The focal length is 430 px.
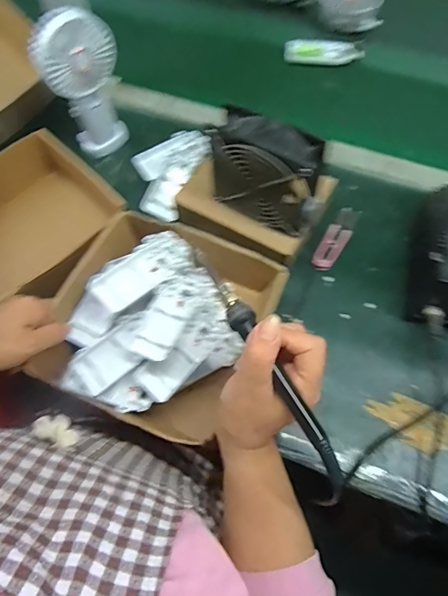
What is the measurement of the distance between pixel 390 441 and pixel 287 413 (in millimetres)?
203

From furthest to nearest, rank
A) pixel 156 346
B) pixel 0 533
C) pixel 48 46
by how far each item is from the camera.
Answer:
pixel 48 46 > pixel 156 346 > pixel 0 533

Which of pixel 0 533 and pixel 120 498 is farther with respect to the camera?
pixel 120 498

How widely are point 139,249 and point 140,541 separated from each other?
0.945 feet

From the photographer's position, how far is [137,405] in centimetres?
43.2

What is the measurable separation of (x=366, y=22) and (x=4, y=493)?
80.9cm

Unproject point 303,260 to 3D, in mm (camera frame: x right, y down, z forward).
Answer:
(101, -47, 544)

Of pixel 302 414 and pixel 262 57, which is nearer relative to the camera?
pixel 302 414

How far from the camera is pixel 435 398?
479 mm

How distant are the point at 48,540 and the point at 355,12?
32.21 inches

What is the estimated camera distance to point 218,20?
0.75 meters

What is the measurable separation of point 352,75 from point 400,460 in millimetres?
584

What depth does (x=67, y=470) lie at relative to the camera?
0.32 metres

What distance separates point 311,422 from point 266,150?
0.25 m

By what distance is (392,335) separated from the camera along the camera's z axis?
50.2cm

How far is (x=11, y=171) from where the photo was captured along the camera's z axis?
561 mm

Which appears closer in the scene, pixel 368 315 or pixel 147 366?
pixel 147 366

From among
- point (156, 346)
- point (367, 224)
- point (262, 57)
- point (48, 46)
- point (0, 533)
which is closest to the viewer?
point (0, 533)

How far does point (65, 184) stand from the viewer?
0.61m

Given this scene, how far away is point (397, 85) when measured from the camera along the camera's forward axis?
2.268 feet

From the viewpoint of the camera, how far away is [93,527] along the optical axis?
0.908 ft

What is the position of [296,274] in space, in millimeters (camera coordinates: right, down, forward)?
(91, -29, 540)

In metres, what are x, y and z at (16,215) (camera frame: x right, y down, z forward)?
(-0.292, -0.116, 0.604)
